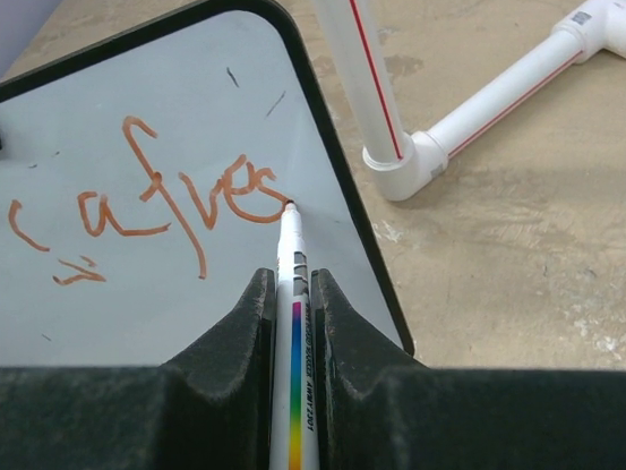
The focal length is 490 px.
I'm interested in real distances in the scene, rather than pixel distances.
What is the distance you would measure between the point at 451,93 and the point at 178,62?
10.77 inches

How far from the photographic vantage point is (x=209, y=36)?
0.159 m

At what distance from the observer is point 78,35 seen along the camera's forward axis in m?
0.658

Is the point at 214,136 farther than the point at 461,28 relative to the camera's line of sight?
No

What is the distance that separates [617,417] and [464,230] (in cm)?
30.2

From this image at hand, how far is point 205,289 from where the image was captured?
0.776ft

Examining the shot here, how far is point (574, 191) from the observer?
0.312 meters

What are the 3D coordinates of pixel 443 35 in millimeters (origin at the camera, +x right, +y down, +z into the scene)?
(111, -171, 419)

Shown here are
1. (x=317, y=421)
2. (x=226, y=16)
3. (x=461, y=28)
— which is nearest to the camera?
(x=317, y=421)

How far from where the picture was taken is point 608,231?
29.2 centimetres

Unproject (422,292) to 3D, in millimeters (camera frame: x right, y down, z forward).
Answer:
(69, 36, 312)

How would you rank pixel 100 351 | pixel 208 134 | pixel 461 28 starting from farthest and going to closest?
pixel 461 28 → pixel 100 351 → pixel 208 134

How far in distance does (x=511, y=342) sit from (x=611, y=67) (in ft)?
0.705

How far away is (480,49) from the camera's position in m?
0.397

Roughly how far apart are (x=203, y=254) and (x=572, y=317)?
20.4 centimetres

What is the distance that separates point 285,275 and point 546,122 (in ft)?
0.903

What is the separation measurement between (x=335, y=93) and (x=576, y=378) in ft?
1.362

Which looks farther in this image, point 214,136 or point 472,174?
point 472,174

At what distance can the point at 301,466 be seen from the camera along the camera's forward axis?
8.5 cm

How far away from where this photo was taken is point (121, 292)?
24.0cm

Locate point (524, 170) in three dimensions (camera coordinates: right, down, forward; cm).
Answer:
(14.1, -4.3, 33.0)

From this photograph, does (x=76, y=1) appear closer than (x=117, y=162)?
No

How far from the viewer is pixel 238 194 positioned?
200 mm
